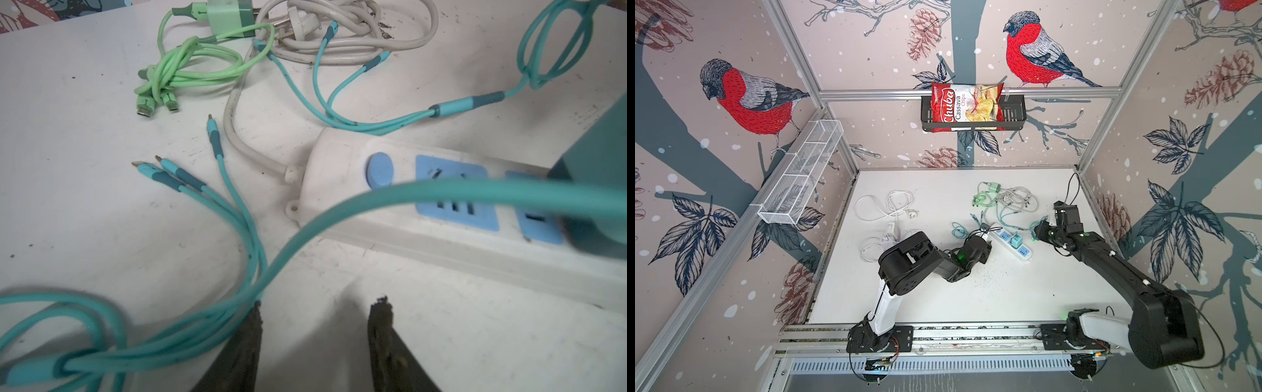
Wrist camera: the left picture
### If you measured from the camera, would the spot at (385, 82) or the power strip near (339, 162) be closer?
the power strip near (339, 162)

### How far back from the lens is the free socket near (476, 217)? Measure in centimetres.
9 cm

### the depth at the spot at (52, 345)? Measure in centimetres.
10 cm

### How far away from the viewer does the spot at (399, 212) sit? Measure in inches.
4 in

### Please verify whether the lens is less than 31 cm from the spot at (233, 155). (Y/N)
Y

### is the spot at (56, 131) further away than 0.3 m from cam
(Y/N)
N

